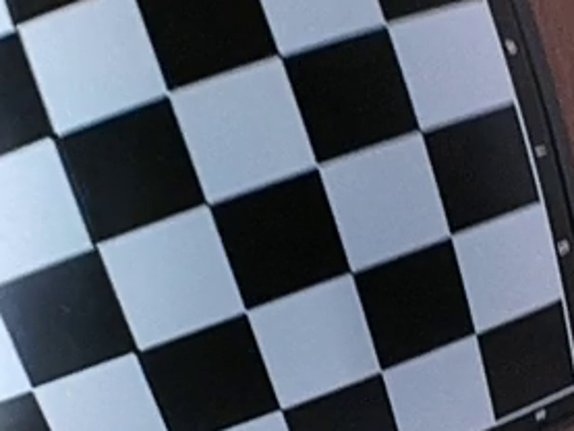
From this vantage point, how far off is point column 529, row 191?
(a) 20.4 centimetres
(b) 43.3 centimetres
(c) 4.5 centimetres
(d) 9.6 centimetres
(a)
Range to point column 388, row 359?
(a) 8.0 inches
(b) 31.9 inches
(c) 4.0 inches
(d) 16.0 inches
(a)
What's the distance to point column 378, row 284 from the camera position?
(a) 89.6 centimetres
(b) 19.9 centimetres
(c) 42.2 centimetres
(b)
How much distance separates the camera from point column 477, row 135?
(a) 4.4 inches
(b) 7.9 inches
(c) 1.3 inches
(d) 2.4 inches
(b)
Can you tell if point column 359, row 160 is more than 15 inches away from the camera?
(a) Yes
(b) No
(b)
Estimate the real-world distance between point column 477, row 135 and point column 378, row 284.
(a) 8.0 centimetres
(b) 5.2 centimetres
(b)
